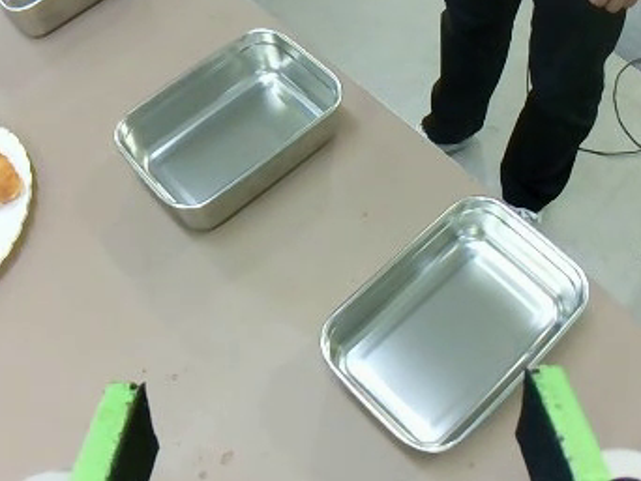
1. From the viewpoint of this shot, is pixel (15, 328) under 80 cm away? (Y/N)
Y
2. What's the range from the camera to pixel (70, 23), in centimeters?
71.3 cm
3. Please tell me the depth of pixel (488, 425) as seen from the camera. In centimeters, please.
48.8 cm
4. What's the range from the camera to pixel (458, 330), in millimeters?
523 mm
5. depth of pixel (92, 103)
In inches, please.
25.8 in
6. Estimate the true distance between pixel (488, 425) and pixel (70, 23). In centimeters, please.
61.1 cm
